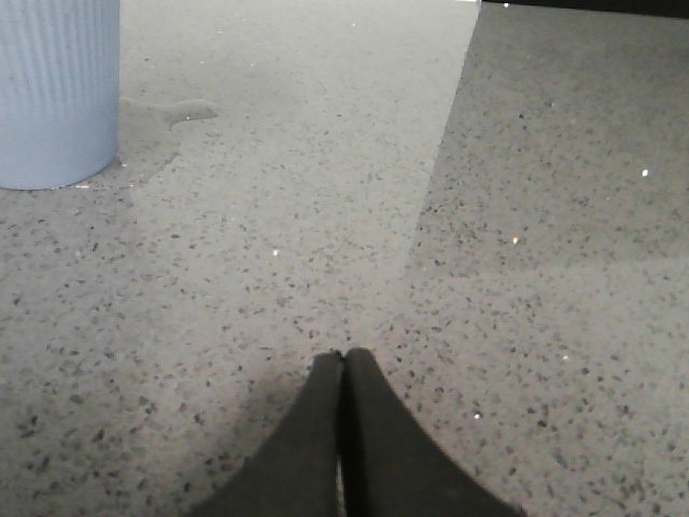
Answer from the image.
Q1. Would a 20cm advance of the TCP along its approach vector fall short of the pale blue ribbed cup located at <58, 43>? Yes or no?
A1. No.

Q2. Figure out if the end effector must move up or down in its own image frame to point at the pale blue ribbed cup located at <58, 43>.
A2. Up.

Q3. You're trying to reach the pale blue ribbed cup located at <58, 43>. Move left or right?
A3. Left.

